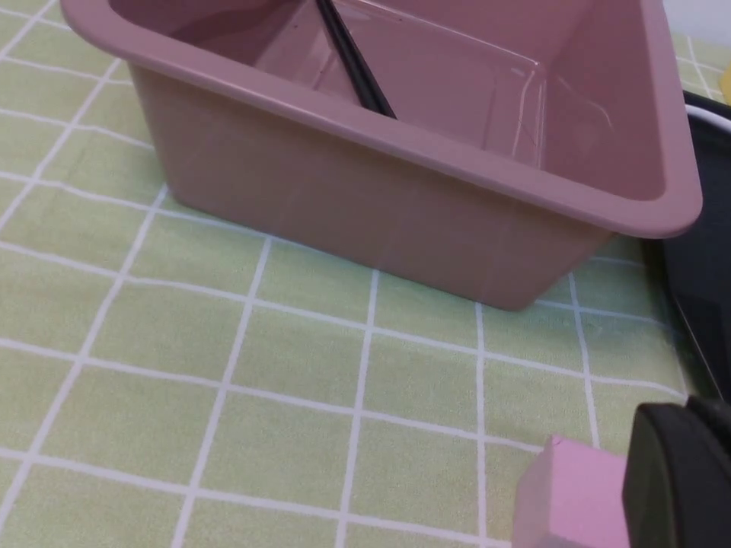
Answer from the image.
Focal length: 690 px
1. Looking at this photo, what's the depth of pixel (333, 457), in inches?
9.2 in.
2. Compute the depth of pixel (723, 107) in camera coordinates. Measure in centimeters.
46.1 cm or so.
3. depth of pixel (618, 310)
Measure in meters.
About 0.316 m from the camera.
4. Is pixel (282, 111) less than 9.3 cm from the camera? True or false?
false
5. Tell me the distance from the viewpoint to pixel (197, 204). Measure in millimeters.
That's 292 mm.
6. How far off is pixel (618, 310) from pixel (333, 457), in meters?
About 0.160 m apart.
